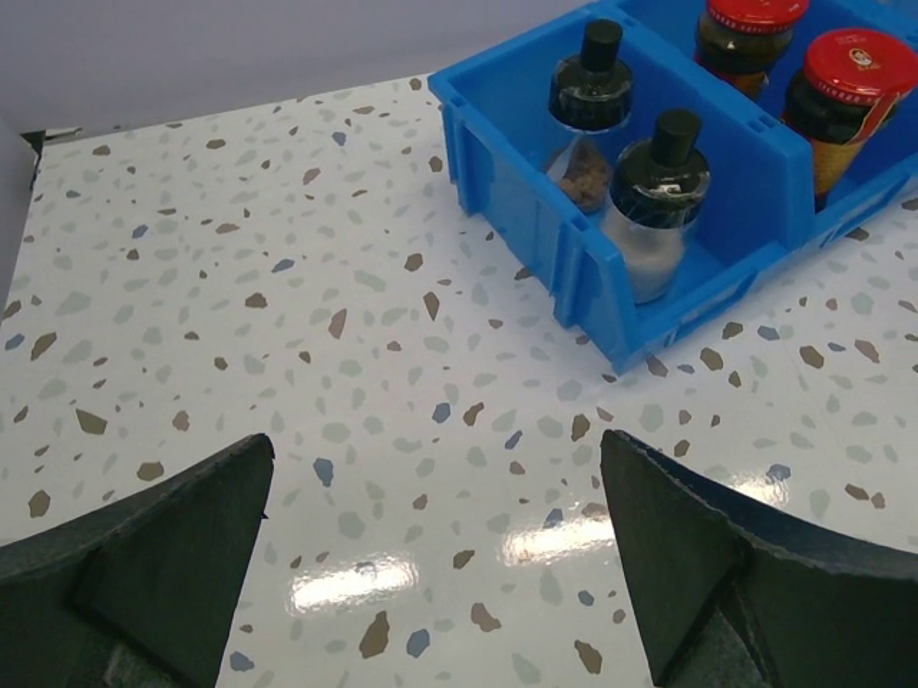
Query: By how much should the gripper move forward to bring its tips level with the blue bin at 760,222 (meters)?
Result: 0.237
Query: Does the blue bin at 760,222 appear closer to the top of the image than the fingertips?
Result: yes
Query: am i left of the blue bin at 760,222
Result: yes
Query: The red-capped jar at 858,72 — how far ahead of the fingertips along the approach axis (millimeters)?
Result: 267
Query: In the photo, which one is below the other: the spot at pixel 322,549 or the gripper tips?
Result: the spot at pixel 322,549
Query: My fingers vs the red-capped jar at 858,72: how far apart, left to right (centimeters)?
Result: right by 24.7
